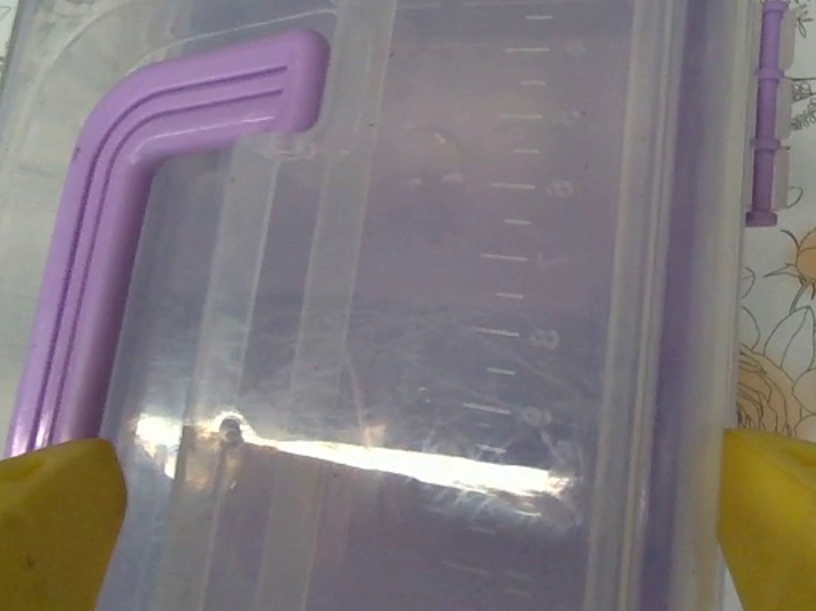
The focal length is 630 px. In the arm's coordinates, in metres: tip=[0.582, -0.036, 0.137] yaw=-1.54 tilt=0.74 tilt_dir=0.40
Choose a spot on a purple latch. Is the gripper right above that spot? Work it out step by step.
Purple latch: pixel (770, 183)
Spot straight below the gripper: (524, 418)
Offset right in the picture ≈ 0.073 m
Offset up in the picture ≈ 0.061 m
Picture right, in the arm's axes = (cos(yaw), sin(yaw)) = (cos(-1.54), sin(-1.54)) = (0.031, -1.000)
Picture up, in the arm's axes = (-sin(yaw), cos(yaw)) = (1.000, 0.031)
Move = offset right × picture right + offset up × picture up = 0.073 × (0.031, -1.000) + 0.061 × (1.000, 0.031) = (0.063, -0.071) m
New position = tip + move = (0.582, -0.036) + (0.063, -0.071) = (0.645, -0.107) m
Distance to move = √(0.063² + (-0.071)²) = 0.095 m
Lined up (within 0.02 m)? 0.095 ≥ 0.02, so no
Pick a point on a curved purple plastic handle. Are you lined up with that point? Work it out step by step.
Curved purple plastic handle: pixel (183, 106)
Spot straight below the gripper: (524, 418)
Offset right in the picture ≈ -0.038 m
Offset up in the picture ≈ 0.060 m
Picture right, in the arm's axes = (cos(yaw), sin(yaw)) = (cos(-1.54), sin(-1.54)) = (0.031, -1.000)
Picture up, in the arm's axes = (-sin(yaw), cos(yaw)) = (1.000, 0.031)
Move = offset right × picture right + offset up × picture up = -0.038 × (0.031, -1.000) + 0.060 × (1.000, 0.031) = (0.059, 0.040) m
New position = tip + move = (0.582, -0.036) + (0.059, 0.040) = (0.641, 0.004) m
Distance to move = √(0.059² + 0.040²) = 0.071 m
Lined up (within 0.02 m)? 0.071 ≥ 0.02, so no
